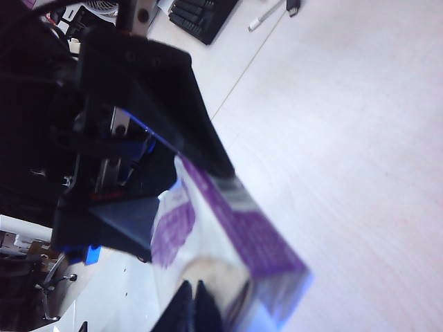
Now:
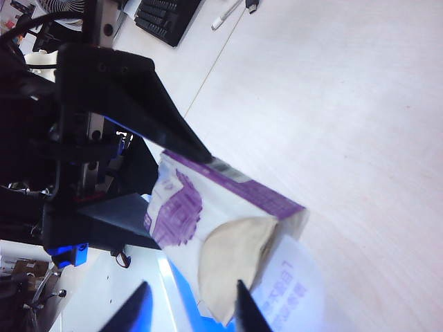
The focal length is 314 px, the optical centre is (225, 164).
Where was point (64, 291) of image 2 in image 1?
[74, 275]
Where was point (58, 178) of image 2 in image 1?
moved
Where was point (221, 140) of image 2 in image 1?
[251, 144]
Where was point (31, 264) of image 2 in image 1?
[46, 246]
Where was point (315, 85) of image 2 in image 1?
[357, 96]
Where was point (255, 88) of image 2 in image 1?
[291, 94]
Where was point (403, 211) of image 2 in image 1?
out of view
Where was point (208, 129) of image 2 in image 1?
[238, 132]
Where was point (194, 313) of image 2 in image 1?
hidden
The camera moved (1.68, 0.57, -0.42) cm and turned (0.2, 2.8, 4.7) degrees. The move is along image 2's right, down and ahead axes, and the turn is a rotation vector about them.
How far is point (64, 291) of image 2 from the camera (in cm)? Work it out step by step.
Same point in image 1: (74, 275)
Lens distortion: small
With the camera's turn undone = (74, 275) rotated by (-0.2, -2.8, -4.7) degrees = (64, 292)
Disparity in y = 292 - 291 = 1 px, too small to triangulate
Estimated depth ~ 269.9 cm
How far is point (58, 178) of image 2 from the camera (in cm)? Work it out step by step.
Same point in image 1: it moved, so can't triangulate
Estimated depth ~ 18.6 cm
